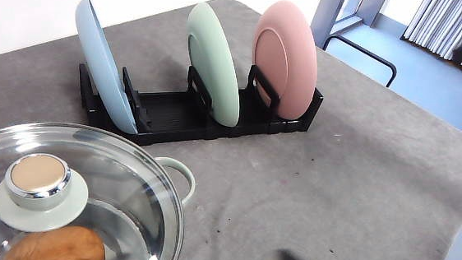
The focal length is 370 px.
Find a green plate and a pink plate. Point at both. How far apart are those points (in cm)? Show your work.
Green plate: at (214, 61), depth ≈ 52.5 cm
Pink plate: at (285, 53), depth ≈ 59.0 cm
Gap across the image ≈ 11.8 cm
Depth gap = 59.0 - 52.5 = 6.5 cm
Distance = √(gap across the image² + depth gap²) = √(11.8² + 6.5²) = 13.5 cm
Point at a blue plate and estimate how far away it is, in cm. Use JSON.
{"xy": [100, 57], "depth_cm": 47.5}
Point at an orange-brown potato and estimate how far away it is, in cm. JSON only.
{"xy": [53, 258], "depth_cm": 34.6}
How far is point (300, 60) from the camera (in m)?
0.57
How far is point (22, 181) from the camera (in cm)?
28.3
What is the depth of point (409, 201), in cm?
64.6
